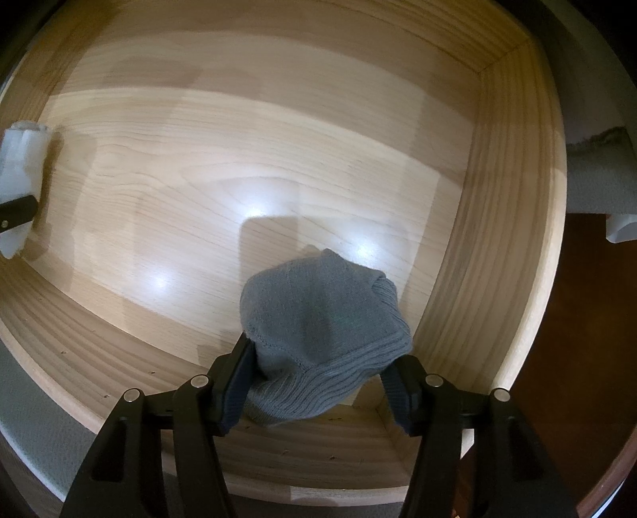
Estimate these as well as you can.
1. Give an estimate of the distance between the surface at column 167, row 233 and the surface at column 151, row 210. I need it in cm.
1.9cm
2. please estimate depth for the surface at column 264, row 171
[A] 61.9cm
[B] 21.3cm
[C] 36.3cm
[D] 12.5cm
[D] 12.5cm
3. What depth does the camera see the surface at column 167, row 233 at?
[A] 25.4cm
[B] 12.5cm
[B] 12.5cm
